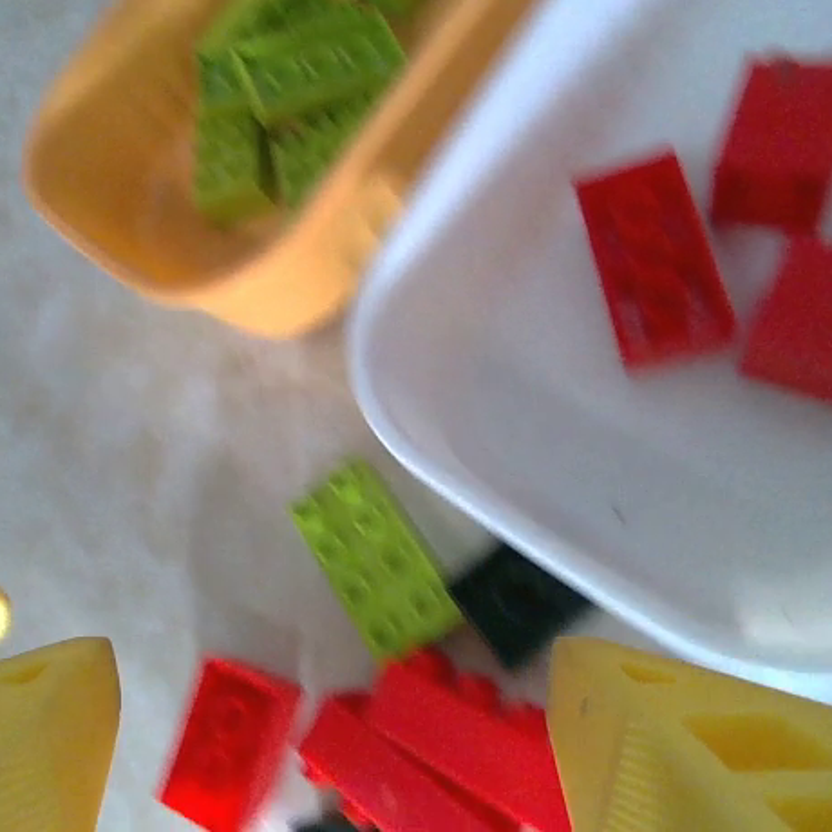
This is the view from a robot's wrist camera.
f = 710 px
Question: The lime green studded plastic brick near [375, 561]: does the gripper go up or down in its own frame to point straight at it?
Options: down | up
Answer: down

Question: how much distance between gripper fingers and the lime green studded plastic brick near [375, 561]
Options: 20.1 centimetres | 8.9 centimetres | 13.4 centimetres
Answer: 13.4 centimetres

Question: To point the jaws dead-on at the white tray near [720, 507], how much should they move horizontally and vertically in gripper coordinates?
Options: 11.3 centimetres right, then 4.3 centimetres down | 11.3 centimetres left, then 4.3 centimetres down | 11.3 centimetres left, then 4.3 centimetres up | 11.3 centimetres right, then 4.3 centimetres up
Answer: 11.3 centimetres right, then 4.3 centimetres down

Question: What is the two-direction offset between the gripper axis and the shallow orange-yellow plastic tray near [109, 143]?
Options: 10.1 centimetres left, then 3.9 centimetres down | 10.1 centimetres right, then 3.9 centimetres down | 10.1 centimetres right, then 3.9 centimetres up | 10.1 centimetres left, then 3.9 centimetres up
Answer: 10.1 centimetres left, then 3.9 centimetres up

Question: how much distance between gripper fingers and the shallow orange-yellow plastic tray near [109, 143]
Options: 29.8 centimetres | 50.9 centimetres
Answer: 29.8 centimetres

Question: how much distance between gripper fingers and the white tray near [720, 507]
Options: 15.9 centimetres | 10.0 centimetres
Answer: 15.9 centimetres

